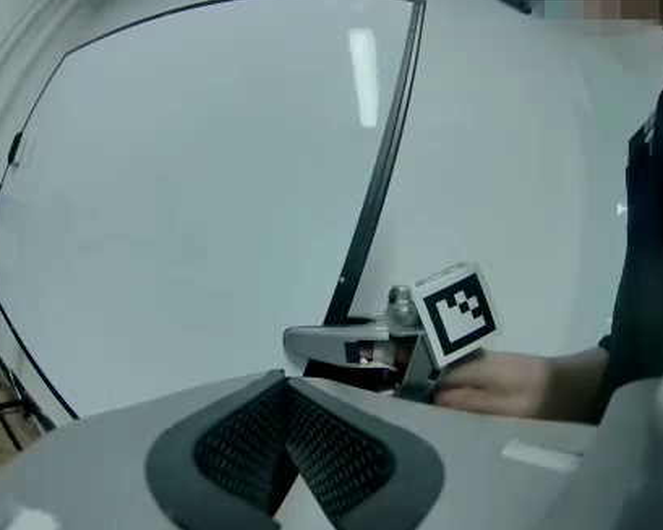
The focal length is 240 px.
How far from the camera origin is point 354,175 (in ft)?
1.001

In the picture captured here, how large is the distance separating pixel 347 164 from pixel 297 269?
152mm

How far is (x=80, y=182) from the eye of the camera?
1.084 feet

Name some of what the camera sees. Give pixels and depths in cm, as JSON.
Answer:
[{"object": "whiteboard", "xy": [205, 185], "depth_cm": 31.4}]

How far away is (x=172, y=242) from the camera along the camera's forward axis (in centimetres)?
30.8

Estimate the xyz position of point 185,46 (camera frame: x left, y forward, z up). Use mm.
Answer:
(285, 344, 466)

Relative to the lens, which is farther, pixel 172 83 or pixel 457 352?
pixel 172 83

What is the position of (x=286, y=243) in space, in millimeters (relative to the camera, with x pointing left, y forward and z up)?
(56, 301, 27)

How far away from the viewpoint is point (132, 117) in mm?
335

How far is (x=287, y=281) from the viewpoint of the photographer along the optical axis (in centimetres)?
29.7

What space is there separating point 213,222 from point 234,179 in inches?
2.74

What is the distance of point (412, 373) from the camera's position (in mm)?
218

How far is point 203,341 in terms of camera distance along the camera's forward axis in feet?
0.960

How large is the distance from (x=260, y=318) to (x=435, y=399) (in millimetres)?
220

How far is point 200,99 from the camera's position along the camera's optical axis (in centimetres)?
32.7

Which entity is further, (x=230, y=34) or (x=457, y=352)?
(x=230, y=34)

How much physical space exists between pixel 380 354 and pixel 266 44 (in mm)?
512
